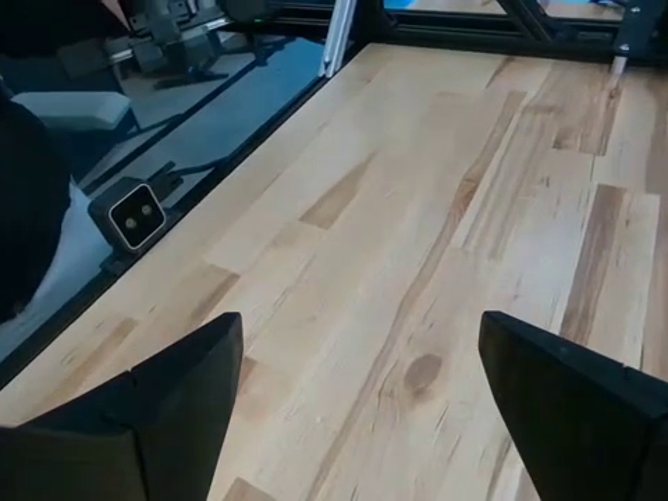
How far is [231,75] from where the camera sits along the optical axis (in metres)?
2.65

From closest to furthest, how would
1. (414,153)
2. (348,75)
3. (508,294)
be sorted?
1. (508,294)
2. (414,153)
3. (348,75)

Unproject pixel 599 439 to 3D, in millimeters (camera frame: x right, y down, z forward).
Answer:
(40, 29, 68)

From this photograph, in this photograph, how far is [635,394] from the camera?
0.216 ft

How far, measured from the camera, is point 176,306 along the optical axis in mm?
338

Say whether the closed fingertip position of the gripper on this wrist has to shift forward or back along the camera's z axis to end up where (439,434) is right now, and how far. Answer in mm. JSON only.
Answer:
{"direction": "forward", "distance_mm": 141}

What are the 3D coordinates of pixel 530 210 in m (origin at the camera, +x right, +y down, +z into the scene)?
(0.158, -0.032, 0.363)

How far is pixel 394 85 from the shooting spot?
0.54m

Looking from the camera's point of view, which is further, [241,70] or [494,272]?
[241,70]

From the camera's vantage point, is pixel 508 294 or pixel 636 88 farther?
pixel 636 88

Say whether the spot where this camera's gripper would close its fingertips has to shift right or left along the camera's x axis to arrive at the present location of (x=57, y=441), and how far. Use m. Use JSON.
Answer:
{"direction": "left", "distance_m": 0.035}

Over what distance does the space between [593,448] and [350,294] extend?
259 mm

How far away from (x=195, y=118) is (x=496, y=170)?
7.199 feet

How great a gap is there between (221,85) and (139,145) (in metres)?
0.63

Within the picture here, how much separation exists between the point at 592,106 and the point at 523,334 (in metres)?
0.46

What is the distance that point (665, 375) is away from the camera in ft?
0.84

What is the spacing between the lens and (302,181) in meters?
0.43

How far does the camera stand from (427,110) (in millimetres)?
490

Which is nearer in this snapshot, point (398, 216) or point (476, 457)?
point (476, 457)

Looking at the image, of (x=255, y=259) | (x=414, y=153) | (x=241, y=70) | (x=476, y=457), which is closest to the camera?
(x=476, y=457)

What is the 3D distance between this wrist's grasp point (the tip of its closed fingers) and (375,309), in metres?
0.21

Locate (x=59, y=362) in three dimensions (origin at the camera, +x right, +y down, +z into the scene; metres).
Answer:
(-0.196, 0.080, 0.316)

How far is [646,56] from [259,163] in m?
0.42

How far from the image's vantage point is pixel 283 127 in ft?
1.65

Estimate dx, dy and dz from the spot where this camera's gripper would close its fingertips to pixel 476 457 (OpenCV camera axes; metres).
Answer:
(0.067, 0.091, 0.131)

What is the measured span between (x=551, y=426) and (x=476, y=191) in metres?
0.33

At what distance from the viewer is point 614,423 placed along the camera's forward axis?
65 mm
